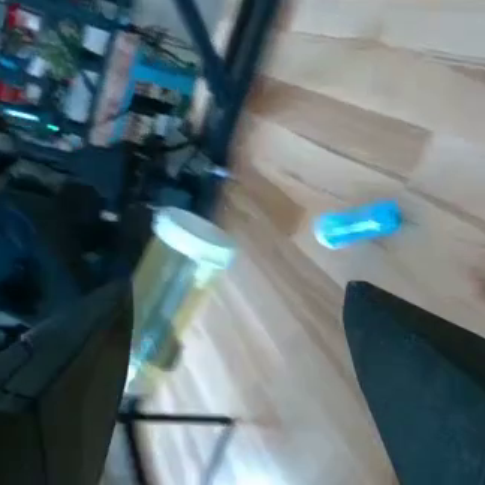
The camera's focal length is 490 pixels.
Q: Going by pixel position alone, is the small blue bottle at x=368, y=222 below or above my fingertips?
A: Above.
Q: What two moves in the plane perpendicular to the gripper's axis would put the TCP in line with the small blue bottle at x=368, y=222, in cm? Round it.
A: 11 cm to the right; 6 cm down.
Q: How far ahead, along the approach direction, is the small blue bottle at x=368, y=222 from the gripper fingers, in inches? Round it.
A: Approx. 9 in.
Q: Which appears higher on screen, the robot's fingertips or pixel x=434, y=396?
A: The robot's fingertips.
